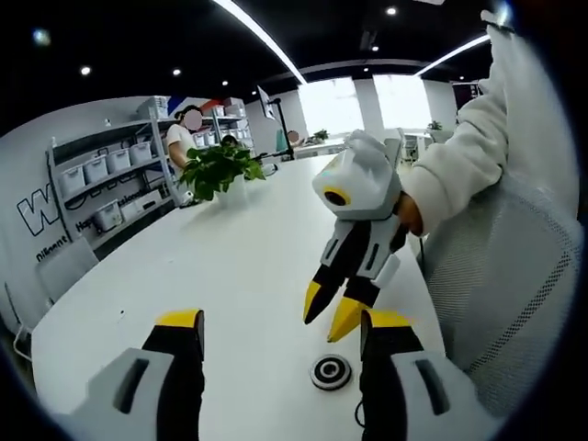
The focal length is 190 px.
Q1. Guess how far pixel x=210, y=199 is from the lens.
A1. 77.7 cm

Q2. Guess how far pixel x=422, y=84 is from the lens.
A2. 347.7 cm

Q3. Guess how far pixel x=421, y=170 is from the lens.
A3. 19.8 cm

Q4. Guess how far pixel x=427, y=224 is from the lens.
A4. 19.6 cm

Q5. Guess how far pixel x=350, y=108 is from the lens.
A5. 451.0 cm

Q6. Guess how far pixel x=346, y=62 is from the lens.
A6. 346.7 cm

